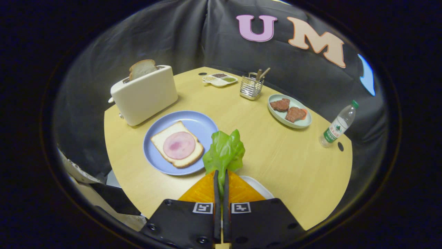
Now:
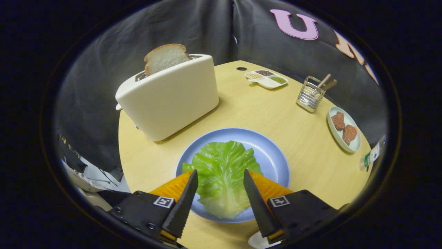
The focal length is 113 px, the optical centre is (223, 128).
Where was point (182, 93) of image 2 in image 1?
[151, 91]
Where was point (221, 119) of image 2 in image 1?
[178, 109]
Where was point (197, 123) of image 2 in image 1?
[161, 113]
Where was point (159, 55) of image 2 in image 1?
[138, 67]
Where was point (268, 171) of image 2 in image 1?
[206, 138]
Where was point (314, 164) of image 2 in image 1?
[251, 136]
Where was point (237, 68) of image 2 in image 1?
[198, 73]
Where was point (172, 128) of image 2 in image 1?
[145, 116]
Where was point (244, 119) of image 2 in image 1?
[194, 109]
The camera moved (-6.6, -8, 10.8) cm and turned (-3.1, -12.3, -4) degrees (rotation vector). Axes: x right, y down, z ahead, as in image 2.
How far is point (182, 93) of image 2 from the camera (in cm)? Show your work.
Same point in image 1: (151, 91)
Lens distortion: too large to triangulate
Estimated depth ~ 20.1 cm
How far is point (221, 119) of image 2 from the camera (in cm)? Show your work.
Same point in image 1: (178, 109)
Lens distortion: too large to triangulate
Estimated depth ~ 29.8 cm
